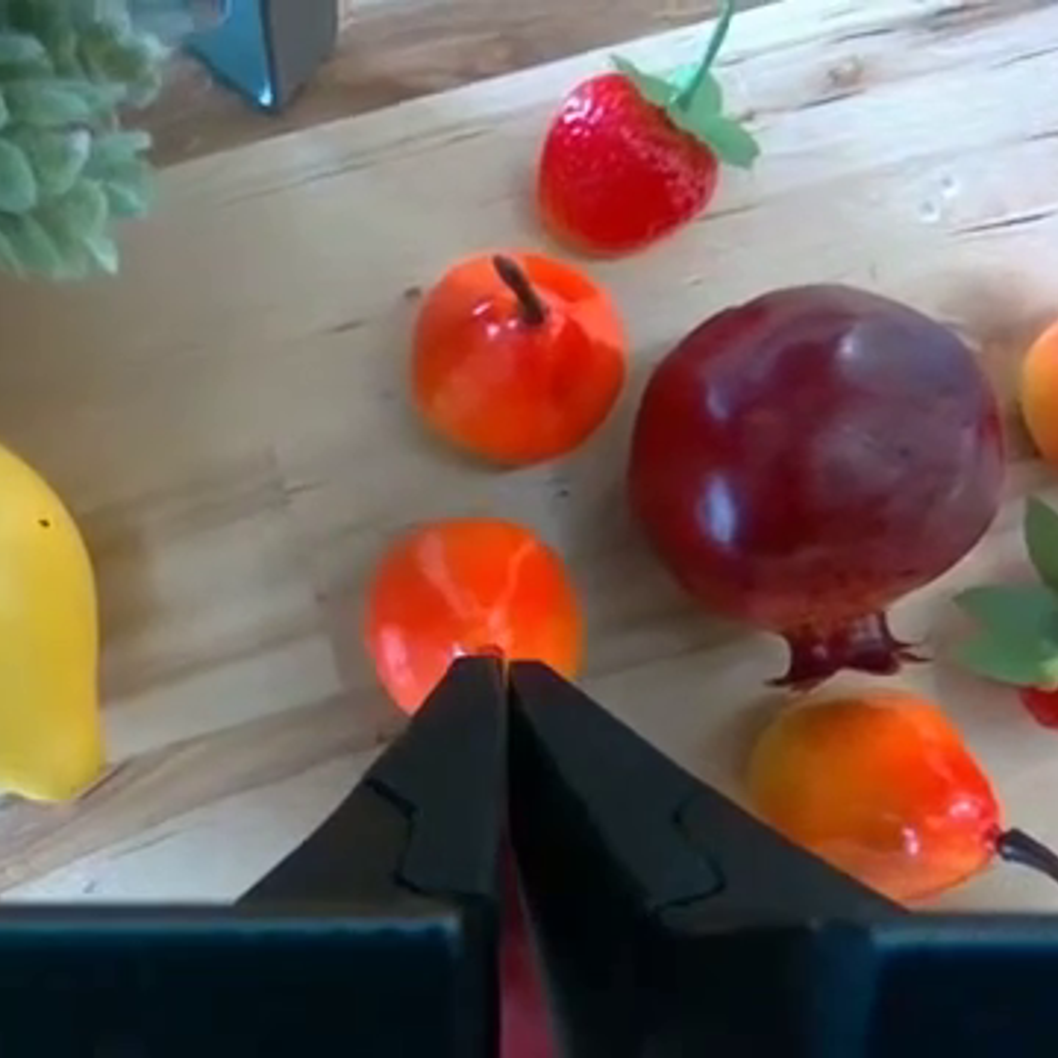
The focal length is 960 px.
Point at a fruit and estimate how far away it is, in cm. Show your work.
Pixel: (815, 459)
Opposite edges: (647, 386), (958, 558)
Size in the image = √((958 - 647)² + (558 - 386)²) = 355 px
True size ≈ 4.6 cm
Depth = focal length · true size / size in the image = 960 · 4.6 / 355 = 12.4 cm
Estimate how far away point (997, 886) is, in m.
0.164
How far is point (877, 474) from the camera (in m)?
0.118
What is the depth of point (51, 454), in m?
0.156
